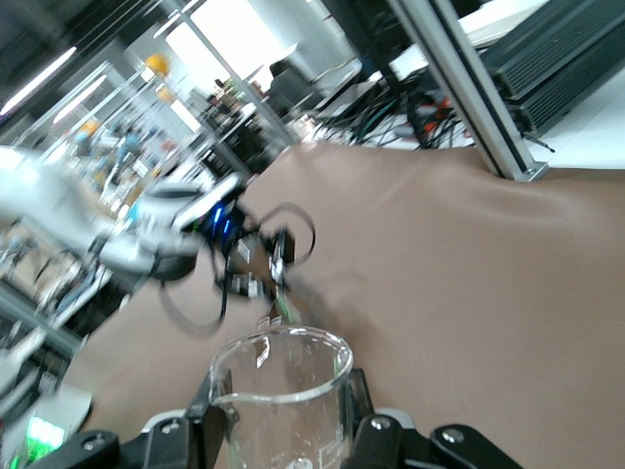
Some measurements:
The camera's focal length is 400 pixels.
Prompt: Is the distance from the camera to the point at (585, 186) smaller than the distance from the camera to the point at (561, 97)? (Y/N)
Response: Y

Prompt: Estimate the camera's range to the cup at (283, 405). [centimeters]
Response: 12.5 centimetres

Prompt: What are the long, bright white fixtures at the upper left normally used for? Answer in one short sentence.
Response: They are used to light up a room.

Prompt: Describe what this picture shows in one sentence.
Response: A gripper holds a clear glass container above a brown-covered table, with a robot arm on the left and a cluttered workspace in the background.

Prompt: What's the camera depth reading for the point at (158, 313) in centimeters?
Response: 117.8 centimetres

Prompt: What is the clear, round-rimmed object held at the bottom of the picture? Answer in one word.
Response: Beaker

